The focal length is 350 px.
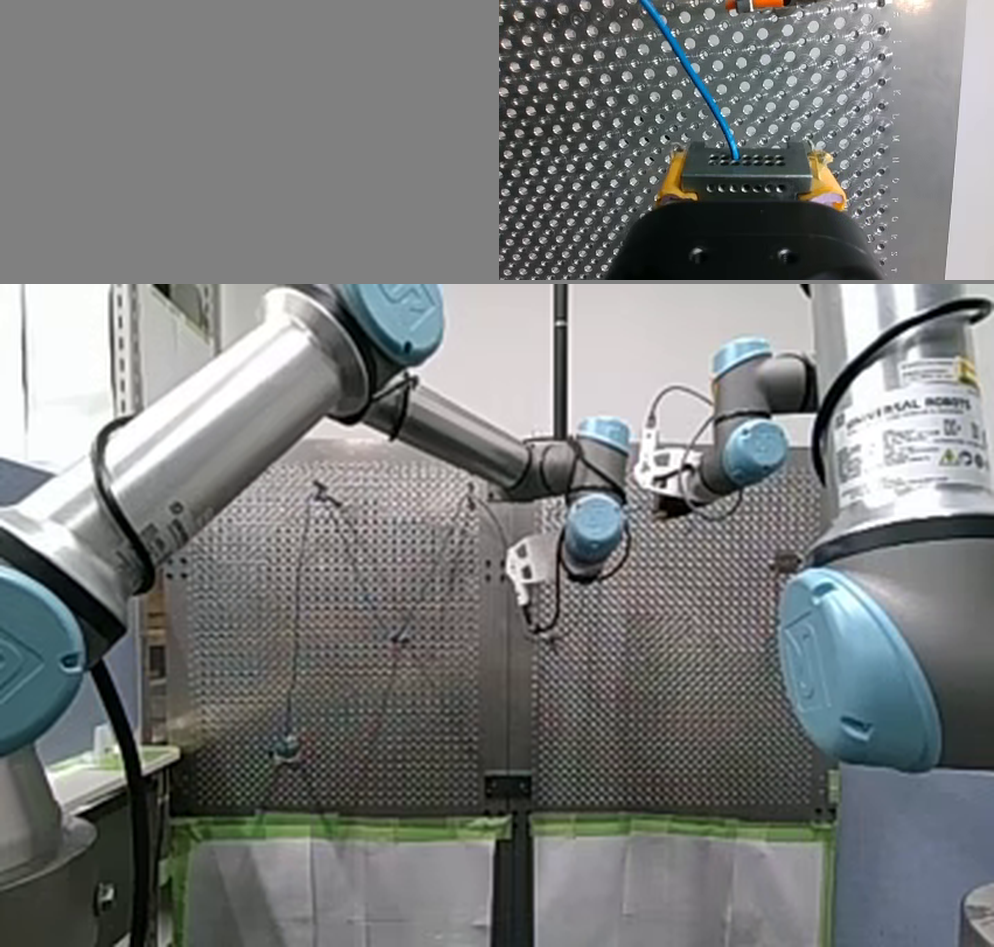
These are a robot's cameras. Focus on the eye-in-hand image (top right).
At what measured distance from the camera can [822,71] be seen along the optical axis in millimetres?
286

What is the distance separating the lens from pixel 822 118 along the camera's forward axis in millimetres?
301

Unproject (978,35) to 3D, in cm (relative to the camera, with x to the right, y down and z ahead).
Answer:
(18.1, -8.4, 27.2)

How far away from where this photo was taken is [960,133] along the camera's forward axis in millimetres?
301

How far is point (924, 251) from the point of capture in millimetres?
340

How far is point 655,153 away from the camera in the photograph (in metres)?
0.329

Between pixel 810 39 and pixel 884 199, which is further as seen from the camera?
pixel 884 199

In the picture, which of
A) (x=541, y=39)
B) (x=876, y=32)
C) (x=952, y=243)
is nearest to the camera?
(x=876, y=32)

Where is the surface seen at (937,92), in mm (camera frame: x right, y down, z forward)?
(155, -41, 284)

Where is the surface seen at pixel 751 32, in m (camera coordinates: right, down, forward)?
(0.005, -0.090, 0.280)

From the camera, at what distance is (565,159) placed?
341 millimetres

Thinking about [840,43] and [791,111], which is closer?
[840,43]

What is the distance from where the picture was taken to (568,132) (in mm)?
329

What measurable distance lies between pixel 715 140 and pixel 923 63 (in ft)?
0.600

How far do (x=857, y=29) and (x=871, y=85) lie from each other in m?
0.046

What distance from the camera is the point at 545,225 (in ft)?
1.226

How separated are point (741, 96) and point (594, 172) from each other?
166 mm

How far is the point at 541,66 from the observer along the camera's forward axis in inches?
12.14

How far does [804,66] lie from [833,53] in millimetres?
25

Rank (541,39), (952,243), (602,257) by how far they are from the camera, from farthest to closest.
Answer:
(602,257) > (952,243) > (541,39)

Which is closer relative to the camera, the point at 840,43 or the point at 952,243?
the point at 840,43

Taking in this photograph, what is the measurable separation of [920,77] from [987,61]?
0.054 meters

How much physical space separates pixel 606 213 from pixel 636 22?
19.5cm
